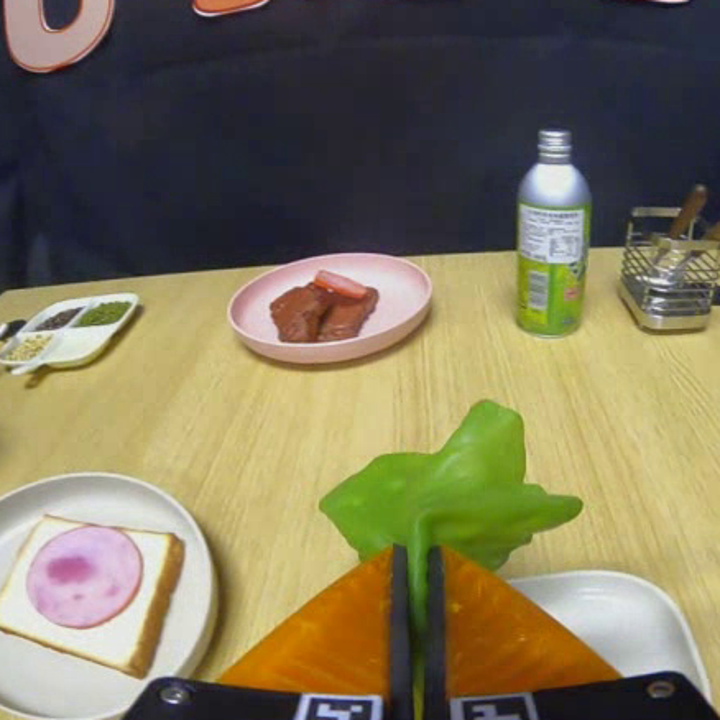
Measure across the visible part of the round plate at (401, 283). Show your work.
Real size ≈ 21.3 cm
Opposite edges: (232, 326), (431, 290)
Size in the image = sqrt((431 - 232)^2 + (326 - 290)^2) = 202 px
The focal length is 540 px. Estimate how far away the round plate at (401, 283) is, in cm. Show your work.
Depth = focal length * real size / size in the image = 540 * 21.3 / 202 = 56.9 cm
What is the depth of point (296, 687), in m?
0.07
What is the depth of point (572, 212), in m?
0.42
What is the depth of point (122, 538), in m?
0.25
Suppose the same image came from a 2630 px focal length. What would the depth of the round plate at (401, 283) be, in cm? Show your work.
Depth = focal length * real size / size in the image = 2630 * 21.3 / 202 = 277.3 cm
